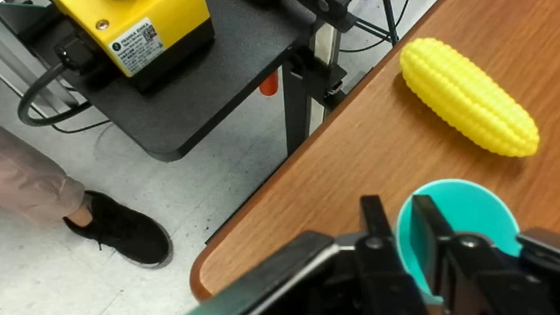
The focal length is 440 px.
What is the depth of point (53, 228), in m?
0.957
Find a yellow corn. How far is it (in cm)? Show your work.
Pixel: (448, 81)
Edge pixels: (405, 47), (533, 153)
Size in the image = √((533 - 405)² + (153 - 47)²) = 166 px
Physical size ≈ 9.2 cm
Distance = focal length · physical size / size in the image = 440 · 9.2 / 166 = 24.4 cm
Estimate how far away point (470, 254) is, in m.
0.120
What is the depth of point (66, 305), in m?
0.902
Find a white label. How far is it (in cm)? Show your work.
Pixel: (136, 47)
Edge pixels: (118, 61), (157, 33)
Size in the image = √((157 - 118)² + (61 - 33)²) = 48 px
Physical size ≈ 3.0 cm
Distance = focal length · physical size / size in the image = 440 · 3.0 / 48 = 27.5 cm
